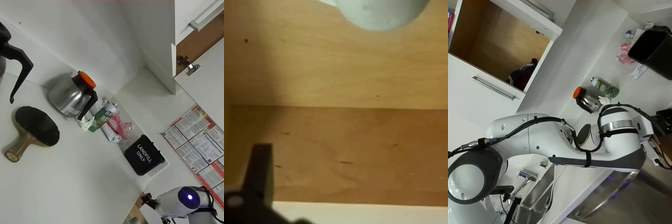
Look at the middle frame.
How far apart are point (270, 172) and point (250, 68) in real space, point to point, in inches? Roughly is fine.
8 in
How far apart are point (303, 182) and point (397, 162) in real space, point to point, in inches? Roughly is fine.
3 in
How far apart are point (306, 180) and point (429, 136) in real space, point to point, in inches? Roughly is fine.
5 in
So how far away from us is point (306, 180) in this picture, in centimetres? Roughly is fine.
38 cm
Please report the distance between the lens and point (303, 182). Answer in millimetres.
376 mm
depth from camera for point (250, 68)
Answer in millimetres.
337 mm
